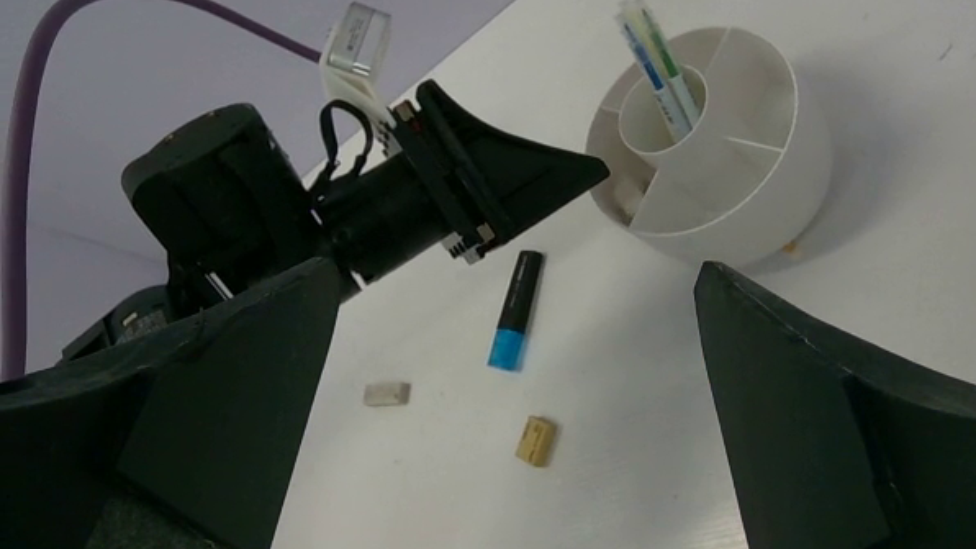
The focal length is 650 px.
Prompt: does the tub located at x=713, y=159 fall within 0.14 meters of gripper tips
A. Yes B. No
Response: B.

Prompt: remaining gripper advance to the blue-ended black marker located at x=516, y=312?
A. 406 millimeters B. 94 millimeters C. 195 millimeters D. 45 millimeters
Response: C.

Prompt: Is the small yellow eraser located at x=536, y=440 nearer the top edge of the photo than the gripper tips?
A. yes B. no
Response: B.

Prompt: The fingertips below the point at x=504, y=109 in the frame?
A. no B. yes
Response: B.

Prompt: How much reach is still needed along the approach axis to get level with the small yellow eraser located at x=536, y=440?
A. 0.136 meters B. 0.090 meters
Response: B.

